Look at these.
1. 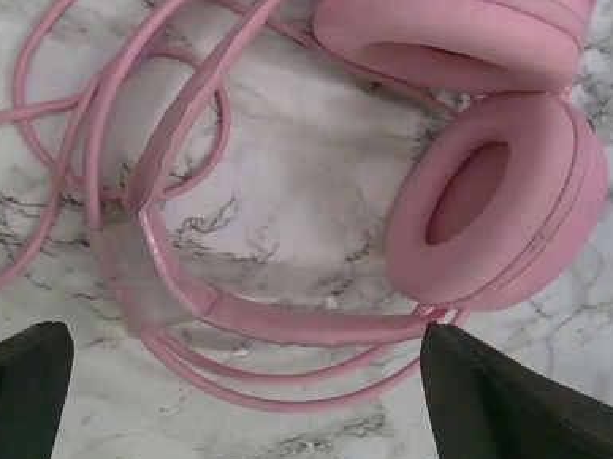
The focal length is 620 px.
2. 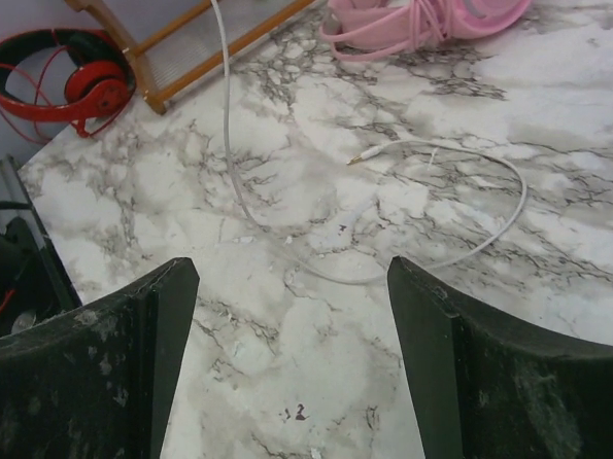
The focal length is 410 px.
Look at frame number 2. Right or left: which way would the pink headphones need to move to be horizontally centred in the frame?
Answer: Left.
